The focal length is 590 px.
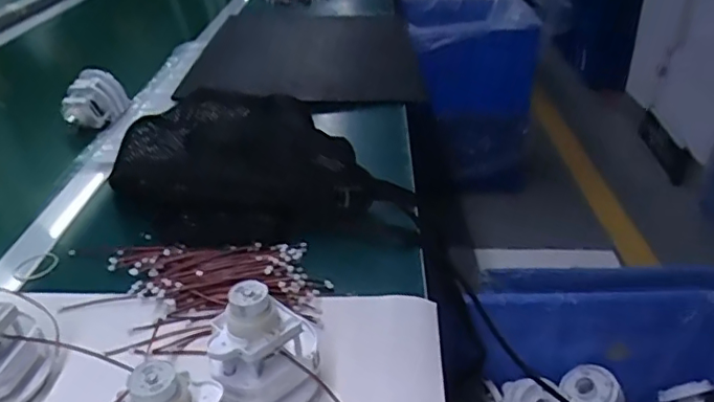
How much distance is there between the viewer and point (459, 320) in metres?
0.762

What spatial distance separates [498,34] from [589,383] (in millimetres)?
1823

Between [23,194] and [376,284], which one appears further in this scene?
[23,194]

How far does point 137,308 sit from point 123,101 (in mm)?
419

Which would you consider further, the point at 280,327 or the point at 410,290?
the point at 410,290

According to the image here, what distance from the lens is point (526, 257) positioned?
1865mm

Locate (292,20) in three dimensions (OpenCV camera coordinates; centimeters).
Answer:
(-14.5, -40.6, 132.8)

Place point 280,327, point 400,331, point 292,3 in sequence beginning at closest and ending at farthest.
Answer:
point 280,327 < point 400,331 < point 292,3

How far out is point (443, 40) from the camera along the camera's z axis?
2.279m

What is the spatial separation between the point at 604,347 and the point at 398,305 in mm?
446

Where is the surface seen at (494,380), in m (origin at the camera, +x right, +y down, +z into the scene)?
(0.181, 0.237, 0.779)

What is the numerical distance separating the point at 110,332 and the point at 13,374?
83mm

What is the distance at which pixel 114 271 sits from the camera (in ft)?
1.679

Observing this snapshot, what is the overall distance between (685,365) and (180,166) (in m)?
0.688

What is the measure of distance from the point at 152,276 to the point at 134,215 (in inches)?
4.04

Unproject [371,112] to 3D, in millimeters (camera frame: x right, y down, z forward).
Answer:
(19, -118, 788)

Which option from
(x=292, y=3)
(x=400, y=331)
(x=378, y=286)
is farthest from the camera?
(x=292, y=3)

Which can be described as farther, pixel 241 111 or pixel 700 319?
pixel 700 319

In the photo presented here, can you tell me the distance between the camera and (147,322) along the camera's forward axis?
0.456 m

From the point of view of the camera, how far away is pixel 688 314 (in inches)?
29.60

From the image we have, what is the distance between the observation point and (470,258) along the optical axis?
71.61 inches

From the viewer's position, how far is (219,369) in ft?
1.214

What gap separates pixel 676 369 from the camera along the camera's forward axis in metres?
0.784
